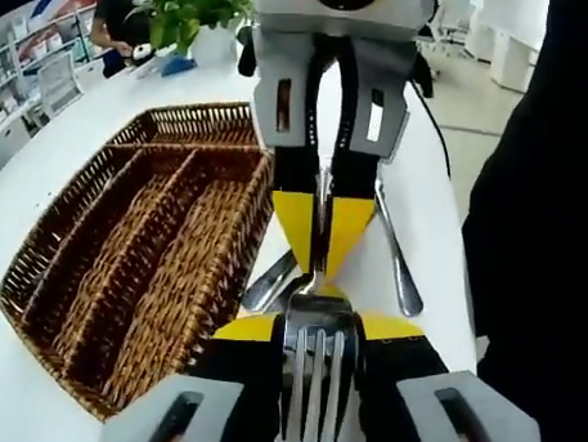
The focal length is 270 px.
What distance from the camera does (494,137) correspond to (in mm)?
1558

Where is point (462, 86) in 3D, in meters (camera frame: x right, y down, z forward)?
(1.763, -1.371, 2.187)

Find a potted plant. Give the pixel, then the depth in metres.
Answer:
[198, 4], 0.478 metres

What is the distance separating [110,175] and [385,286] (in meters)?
0.36

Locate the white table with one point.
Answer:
(62,139)

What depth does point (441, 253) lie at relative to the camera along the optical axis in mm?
210

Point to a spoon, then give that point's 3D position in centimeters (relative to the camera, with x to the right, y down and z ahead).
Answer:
(399, 268), at (8.3, 3.9, 20.3)

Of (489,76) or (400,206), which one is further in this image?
(489,76)

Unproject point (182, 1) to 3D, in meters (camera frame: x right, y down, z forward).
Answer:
(-0.289, -0.529, 0.465)

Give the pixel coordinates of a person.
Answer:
[128, 4]

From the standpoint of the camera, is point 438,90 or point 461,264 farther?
point 438,90

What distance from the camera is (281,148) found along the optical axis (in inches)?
4.97

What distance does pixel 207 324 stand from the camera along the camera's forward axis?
0.506 feet

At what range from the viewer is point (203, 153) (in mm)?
265

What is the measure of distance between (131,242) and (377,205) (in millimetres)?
223

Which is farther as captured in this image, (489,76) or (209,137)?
(489,76)

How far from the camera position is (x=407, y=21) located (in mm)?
81

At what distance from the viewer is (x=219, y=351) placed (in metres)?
0.08

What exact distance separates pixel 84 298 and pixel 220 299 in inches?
6.22

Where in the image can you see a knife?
(268,280)

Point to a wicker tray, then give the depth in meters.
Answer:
(128,255), 0.185 meters

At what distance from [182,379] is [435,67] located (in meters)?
3.60

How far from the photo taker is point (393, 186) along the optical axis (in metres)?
0.27
